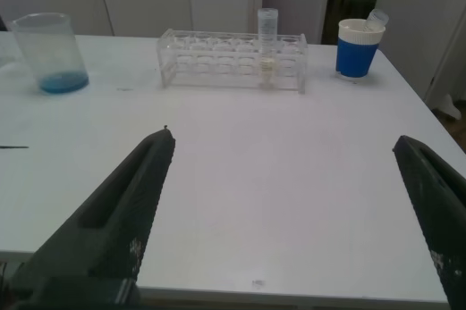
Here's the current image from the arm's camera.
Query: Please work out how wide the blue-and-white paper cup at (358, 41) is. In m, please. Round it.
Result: 0.06 meters
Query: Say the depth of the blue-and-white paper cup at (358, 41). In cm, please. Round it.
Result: 48 centimeters
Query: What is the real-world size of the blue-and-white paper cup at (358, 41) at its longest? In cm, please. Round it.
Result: 10 centimeters
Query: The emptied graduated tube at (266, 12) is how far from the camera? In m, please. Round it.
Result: 0.43 meters
